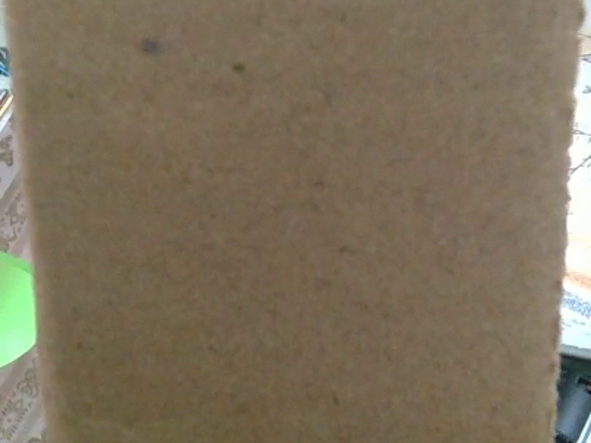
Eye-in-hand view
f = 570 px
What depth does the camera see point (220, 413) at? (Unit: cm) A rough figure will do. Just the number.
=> 5
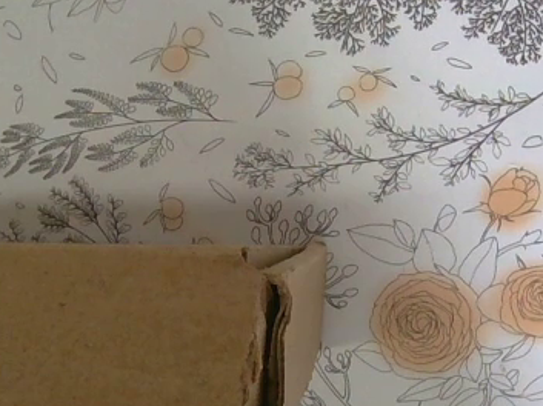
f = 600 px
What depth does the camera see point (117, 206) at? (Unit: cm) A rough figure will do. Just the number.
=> 25
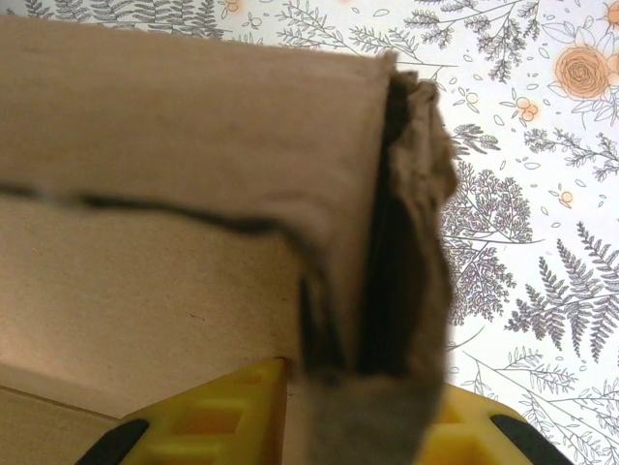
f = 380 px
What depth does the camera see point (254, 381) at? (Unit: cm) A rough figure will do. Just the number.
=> 8
